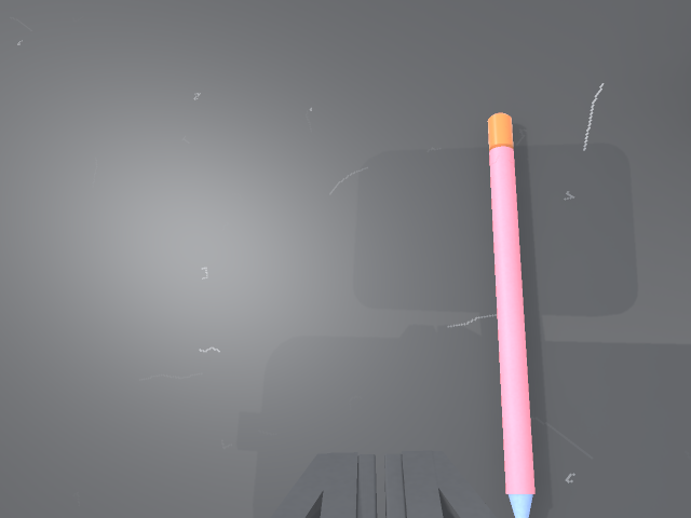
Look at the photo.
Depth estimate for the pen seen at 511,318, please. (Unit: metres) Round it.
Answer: 0.18 m
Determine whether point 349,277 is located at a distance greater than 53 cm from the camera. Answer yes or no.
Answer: no
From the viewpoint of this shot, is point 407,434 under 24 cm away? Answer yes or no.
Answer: yes
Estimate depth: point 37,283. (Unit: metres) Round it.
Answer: 0.26 m
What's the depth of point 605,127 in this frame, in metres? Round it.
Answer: 0.20 m
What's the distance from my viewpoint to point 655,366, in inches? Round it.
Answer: 7 in
